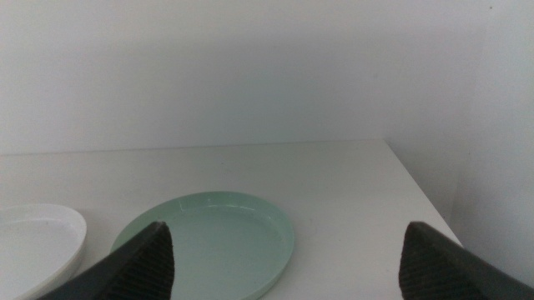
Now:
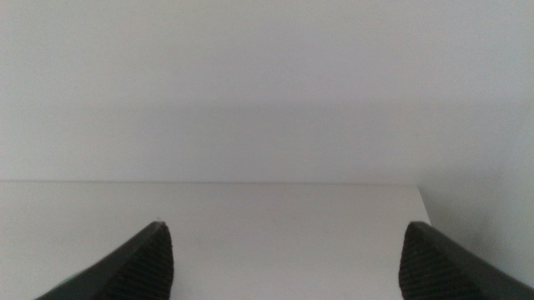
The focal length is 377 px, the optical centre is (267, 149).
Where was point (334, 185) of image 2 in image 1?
[292, 142]
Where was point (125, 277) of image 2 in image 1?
on the gripper
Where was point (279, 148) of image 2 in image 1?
[230, 98]
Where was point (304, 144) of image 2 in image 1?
[257, 91]
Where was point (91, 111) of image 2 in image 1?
[18, 55]
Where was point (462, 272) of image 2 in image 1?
on the gripper
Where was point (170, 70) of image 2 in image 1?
[109, 0]
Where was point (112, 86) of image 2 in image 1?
[43, 21]
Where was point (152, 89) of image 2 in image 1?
[88, 24]
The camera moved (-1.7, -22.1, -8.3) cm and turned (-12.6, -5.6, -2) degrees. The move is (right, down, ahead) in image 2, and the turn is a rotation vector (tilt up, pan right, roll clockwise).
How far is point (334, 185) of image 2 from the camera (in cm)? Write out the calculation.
In image 1: (292, 142)
Lens distortion: small
Corrected for the turn = (292, 142) rotated by (12.6, 5.6, 2) degrees = (333, 58)
Parallax in y = 58 − 185 = -127 px
Pixels from centre = 58 − 149 = -91 px
Depth = (focal length × move down − pixels from centre × move ahead) ÷ parallax = (377 × (-22.1) − (-91) × (-8.3)) ÷ (-127) = (-8331.7 − 755.3) ÷ (-127) = -9087 ÷ (-127) = 71.6 cm
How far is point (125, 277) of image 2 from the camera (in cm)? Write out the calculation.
In image 1: it moves with the camera, so can't triangulate
Estimated depth ≈ 8.5 cm
